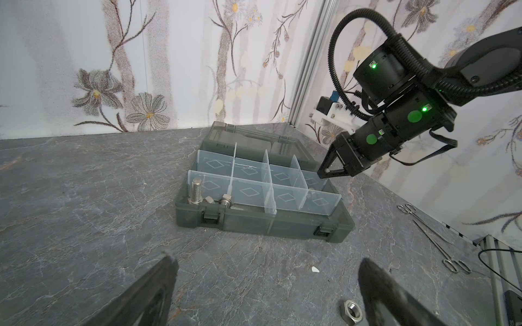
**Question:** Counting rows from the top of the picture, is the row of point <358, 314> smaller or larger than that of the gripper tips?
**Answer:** The row number is larger for point <358, 314>.

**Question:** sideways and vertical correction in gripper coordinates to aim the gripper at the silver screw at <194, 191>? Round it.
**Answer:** Shift 0.11 metres left and 0.09 metres down.

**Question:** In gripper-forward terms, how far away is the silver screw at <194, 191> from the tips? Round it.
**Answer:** About 0.18 metres along the axis.

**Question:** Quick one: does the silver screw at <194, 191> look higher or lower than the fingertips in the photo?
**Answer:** The silver screw at <194, 191> is higher in the photo.

